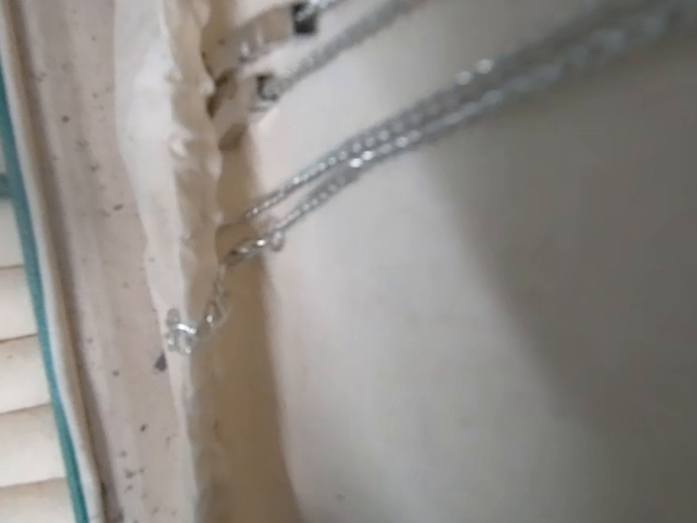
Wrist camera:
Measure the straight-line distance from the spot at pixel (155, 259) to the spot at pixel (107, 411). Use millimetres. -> 37 mm
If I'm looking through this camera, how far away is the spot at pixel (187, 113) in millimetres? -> 77 mm
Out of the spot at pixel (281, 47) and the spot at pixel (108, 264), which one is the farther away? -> the spot at pixel (108, 264)
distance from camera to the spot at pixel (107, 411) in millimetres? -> 106 mm
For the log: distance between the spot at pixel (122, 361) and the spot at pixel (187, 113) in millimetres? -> 56 mm
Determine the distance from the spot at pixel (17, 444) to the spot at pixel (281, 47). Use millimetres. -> 95 mm
